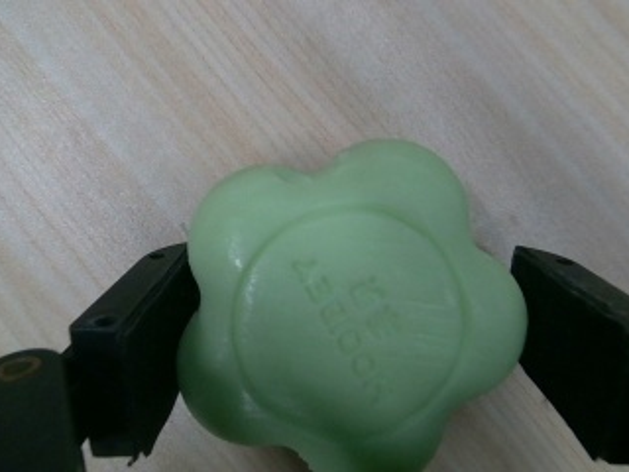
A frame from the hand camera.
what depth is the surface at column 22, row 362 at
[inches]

2.4 in

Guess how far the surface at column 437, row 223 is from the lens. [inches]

2.6 in

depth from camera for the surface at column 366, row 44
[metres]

0.104 m

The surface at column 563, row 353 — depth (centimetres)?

7.5 cm

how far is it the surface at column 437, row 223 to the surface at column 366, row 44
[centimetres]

6.0 cm

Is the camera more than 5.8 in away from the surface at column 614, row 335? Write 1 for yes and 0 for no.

0

